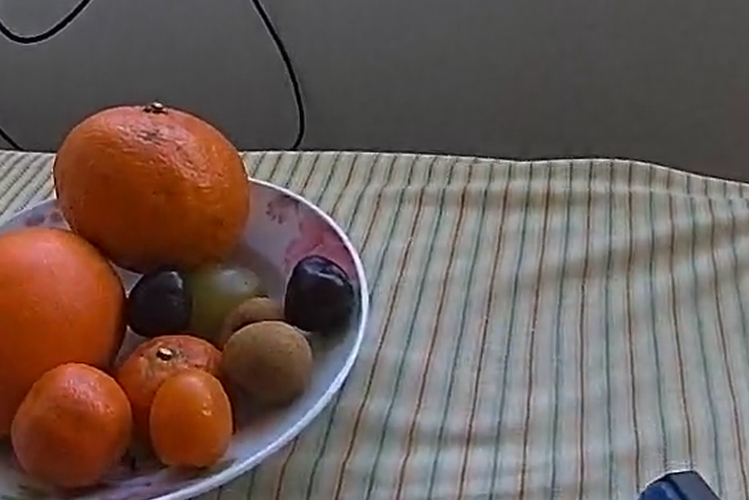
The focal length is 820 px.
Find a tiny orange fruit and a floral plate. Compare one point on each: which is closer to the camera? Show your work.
Tiny orange fruit: pixel (194, 418), depth ~ 22.5 cm
Floral plate: pixel (283, 232), depth ~ 31.9 cm
Comparison: 22.5 < 31.9
Closer: tiny orange fruit
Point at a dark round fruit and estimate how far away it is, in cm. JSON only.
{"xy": [320, 292], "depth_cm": 26.3}
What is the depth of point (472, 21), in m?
0.533
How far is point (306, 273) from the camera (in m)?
0.266
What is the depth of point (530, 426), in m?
0.257
